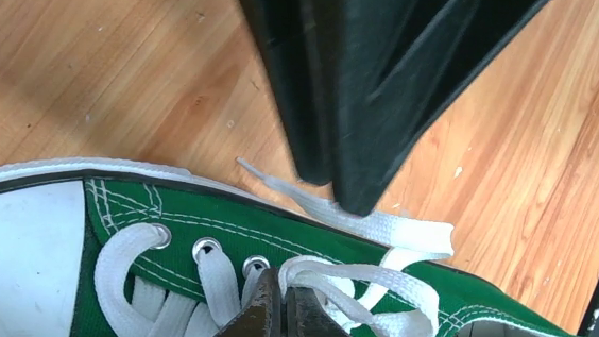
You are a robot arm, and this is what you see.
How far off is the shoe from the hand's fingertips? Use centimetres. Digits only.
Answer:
6.3
